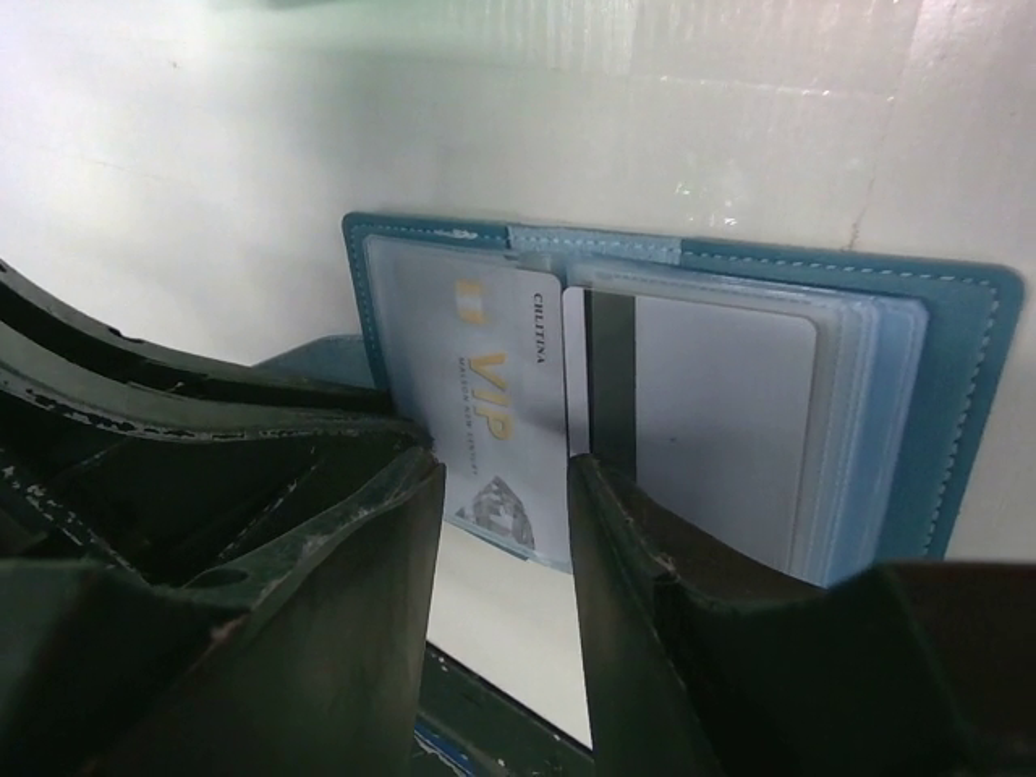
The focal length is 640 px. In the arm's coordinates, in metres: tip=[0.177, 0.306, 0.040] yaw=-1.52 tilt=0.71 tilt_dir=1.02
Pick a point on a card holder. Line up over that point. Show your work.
Card holder: at (947, 314)
Going straight down, the gripper lands at: (544, 430)
Offset right in the image ~ 0.075 m
Offset up in the image ~ 0.047 m
Image right, in the arm's axes = (cos(yaw), sin(yaw)) = (cos(-1.52), sin(-1.52)) = (0.051, -0.999)
Image up, in the arm's axes = (-sin(yaw), cos(yaw)) = (0.999, 0.051)
Move = offset right * image right + offset up * image up = 0.075 * (0.051, -0.999) + 0.047 * (0.999, 0.051) = (0.051, -0.073) m
New position = tip + move = (0.177, 0.306) + (0.051, -0.073) = (0.228, 0.233) m
Distance to move = sqrt(0.051**2 + (-0.073)**2) = 0.089 m
Already lined up (within 0.02 m)? 0.089 >= 0.02, so no
